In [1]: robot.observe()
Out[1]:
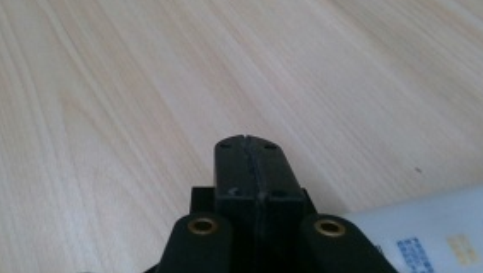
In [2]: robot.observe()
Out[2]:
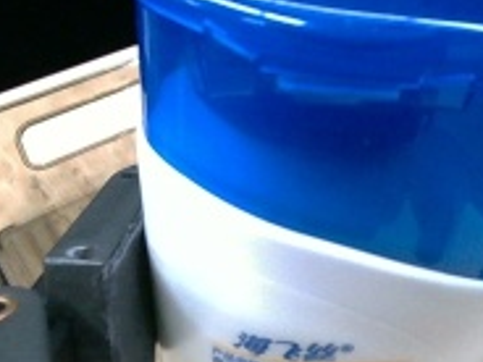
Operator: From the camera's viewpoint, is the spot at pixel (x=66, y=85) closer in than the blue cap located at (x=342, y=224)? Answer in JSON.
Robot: {"value": false}
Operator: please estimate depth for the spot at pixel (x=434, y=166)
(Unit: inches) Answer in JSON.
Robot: {"value_in": 2.4}
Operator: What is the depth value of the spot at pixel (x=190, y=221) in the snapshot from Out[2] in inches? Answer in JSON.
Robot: {"value_in": 2.7}
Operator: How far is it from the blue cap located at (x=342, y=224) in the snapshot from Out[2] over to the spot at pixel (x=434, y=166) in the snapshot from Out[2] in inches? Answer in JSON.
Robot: {"value_in": 0.5}
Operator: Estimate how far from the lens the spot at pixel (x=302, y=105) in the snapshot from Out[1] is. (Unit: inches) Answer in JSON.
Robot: {"value_in": 5.8}
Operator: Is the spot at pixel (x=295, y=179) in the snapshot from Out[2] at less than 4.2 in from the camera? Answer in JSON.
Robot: {"value": true}
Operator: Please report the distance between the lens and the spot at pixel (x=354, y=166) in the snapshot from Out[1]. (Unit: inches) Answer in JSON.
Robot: {"value_in": 5.4}
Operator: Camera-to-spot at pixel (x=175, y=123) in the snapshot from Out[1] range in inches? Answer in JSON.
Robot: {"value_in": 5.9}
